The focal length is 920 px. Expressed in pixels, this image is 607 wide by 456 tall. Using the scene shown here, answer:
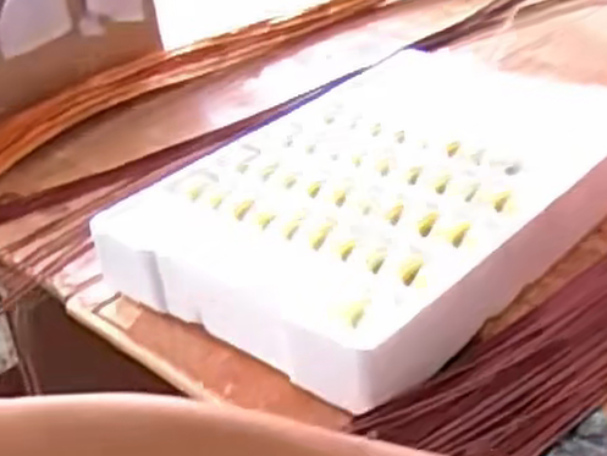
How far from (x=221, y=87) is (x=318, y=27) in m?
0.205

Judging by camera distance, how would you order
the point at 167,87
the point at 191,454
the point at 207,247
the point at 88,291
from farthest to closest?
the point at 167,87 > the point at 88,291 > the point at 207,247 > the point at 191,454

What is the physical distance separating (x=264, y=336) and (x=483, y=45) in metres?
0.644

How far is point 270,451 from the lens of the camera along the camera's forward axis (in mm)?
322

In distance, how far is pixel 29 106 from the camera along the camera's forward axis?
1.048 metres

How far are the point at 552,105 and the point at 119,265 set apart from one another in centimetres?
39.8

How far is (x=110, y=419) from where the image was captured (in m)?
0.327

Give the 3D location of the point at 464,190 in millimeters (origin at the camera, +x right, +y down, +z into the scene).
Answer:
(124, -29, 708)

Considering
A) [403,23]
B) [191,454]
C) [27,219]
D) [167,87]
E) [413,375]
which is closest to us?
[191,454]

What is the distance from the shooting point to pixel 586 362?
607mm

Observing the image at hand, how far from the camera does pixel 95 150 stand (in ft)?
3.346

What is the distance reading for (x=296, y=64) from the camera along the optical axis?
1164mm

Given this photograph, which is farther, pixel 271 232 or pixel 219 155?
pixel 219 155

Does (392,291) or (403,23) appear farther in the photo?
(403,23)

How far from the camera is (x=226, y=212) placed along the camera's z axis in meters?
0.753

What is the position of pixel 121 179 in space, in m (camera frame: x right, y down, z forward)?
(-0.184, -0.049, 0.942)

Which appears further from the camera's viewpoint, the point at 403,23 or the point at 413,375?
the point at 403,23

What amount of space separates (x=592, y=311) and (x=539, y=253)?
59 mm

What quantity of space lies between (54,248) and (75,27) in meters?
0.337

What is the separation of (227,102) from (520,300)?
20.69 inches

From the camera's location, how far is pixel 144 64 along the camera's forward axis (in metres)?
1.118

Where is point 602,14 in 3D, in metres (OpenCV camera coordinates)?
(0.387, -0.277, 1.185)

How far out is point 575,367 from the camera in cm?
60.3
